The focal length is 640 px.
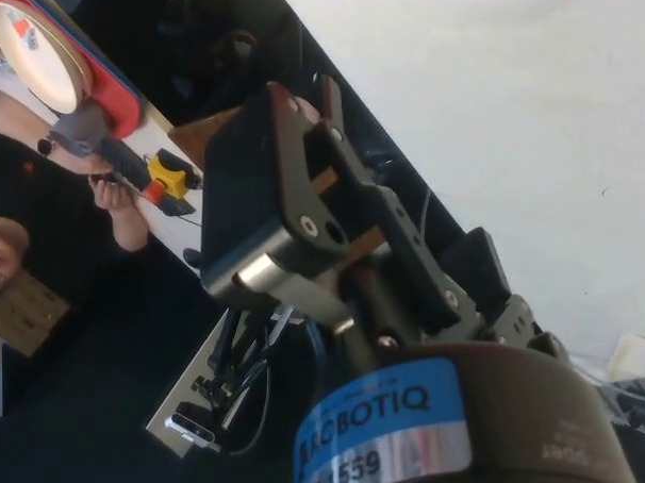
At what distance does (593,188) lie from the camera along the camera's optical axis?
70.1 centimetres

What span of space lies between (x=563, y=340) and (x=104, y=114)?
3.191 feet

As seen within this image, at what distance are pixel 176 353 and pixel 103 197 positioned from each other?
117.0 cm

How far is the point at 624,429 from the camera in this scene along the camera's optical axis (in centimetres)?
111.4

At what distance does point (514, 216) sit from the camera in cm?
81.1

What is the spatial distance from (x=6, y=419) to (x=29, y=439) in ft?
1.077

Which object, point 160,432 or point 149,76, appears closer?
point 160,432

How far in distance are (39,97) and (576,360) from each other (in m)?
1.112

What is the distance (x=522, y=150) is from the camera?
2.336 feet

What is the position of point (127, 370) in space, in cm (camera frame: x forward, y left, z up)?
(279.0, 84.3, -55.9)

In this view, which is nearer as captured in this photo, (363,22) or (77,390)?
(363,22)

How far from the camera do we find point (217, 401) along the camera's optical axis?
1.126m

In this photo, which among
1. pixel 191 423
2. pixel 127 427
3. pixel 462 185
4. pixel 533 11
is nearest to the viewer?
pixel 533 11

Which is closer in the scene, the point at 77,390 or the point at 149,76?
the point at 149,76

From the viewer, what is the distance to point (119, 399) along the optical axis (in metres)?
2.690

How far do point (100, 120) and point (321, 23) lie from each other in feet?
2.441

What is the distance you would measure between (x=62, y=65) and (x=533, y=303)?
900 millimetres

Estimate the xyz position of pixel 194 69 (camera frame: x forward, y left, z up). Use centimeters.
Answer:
(222.3, 43.6, 58.4)

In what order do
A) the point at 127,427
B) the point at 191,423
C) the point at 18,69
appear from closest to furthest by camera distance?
the point at 191,423, the point at 18,69, the point at 127,427

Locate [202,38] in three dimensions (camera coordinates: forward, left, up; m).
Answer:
(2.099, 0.384, 0.649)

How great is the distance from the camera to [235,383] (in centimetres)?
114.3

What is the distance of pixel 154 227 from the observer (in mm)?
1835

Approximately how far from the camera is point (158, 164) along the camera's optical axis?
1.358 metres
